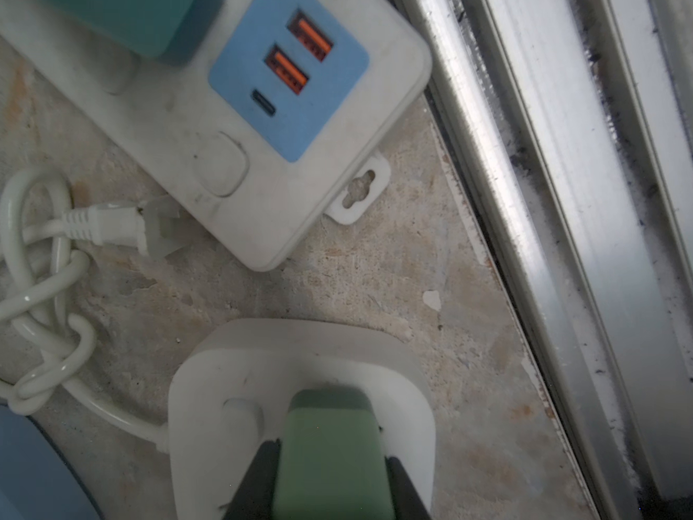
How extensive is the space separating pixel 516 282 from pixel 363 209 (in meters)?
0.064

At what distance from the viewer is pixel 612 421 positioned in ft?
0.494

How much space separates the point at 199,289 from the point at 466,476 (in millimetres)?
138

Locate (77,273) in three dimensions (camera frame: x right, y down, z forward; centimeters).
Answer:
(-10.5, 0.5, 12.9)

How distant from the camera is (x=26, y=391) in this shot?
5.15 inches

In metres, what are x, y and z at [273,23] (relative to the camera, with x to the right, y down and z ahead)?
(-0.020, -0.059, 0.093)

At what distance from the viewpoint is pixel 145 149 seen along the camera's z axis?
0.102 meters

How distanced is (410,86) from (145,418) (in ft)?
0.572

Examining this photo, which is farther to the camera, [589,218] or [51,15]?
[589,218]

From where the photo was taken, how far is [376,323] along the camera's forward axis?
0.469ft

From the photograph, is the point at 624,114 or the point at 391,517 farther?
the point at 624,114

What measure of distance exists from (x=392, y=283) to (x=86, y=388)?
13.2 centimetres

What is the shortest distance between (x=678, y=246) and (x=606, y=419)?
0.069m

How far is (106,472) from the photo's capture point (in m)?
0.172

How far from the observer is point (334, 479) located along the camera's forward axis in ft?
0.238

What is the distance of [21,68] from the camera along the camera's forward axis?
0.417 feet

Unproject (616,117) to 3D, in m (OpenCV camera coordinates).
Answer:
(0.087, -0.043, 0.122)

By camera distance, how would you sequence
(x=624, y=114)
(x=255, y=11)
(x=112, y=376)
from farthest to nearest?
(x=112, y=376)
(x=624, y=114)
(x=255, y=11)

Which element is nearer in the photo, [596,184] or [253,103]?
[253,103]

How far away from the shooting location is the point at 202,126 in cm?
9.9

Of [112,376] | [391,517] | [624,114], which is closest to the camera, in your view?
[391,517]

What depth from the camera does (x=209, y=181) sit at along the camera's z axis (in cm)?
10.1

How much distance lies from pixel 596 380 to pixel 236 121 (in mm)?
160
